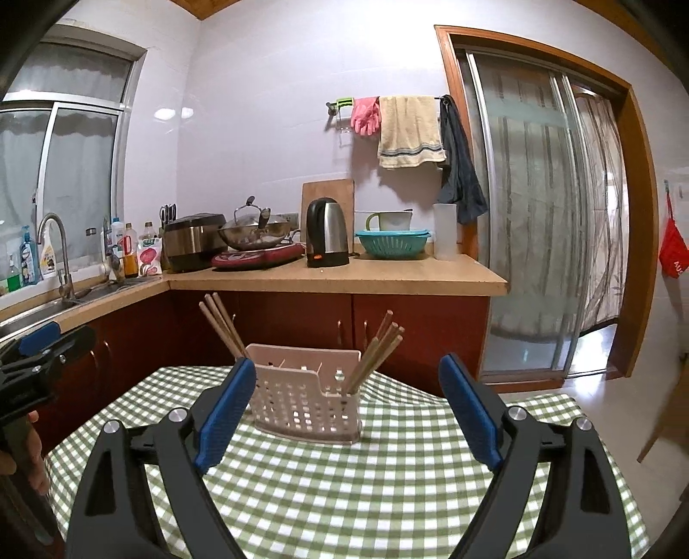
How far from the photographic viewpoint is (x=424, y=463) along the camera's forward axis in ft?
1.04

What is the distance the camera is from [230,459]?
1.068 ft

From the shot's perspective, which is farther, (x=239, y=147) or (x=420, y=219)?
(x=239, y=147)

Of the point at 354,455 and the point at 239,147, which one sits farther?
the point at 239,147

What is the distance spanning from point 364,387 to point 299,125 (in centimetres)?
125.6

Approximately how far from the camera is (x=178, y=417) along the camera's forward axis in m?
0.07

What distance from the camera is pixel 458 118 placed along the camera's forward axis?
901 mm

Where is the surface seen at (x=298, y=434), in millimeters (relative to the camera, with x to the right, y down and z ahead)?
(-78, 238, 381)

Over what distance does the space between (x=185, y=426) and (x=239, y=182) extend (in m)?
1.50

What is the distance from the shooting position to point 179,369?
0.59m

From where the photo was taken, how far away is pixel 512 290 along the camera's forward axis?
1359 millimetres

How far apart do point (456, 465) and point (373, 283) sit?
47.0 cm

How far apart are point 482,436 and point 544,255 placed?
1.67 m

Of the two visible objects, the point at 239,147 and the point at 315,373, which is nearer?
the point at 315,373

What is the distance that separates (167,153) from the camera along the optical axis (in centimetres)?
128.3

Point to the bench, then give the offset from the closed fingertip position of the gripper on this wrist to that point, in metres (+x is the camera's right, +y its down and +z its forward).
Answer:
[345, 495], offset (-0.003, 0.238, 0.145)

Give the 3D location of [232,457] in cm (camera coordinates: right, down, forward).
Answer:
(-18.2, 26.8, 33.0)

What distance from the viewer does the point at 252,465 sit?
32.1 cm
